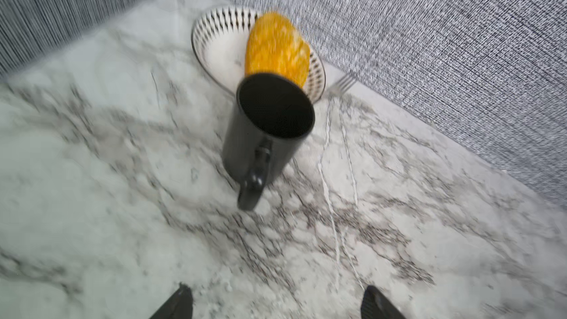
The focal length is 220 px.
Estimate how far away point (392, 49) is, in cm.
42.3
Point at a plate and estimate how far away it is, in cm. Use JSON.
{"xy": [222, 28], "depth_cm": 33.7}
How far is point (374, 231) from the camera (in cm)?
28.7
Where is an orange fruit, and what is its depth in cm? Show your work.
Pixel: (277, 51)
Opposite edges: (247, 41), (309, 54)
Apparent size = √((309 − 247)² + (54 − 41)²) = 63 px
Real size ≈ 8.3 cm
Depth = focal length × real size ÷ apparent size = 220 × 8.3 ÷ 63 = 29.0 cm
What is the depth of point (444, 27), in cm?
38.6
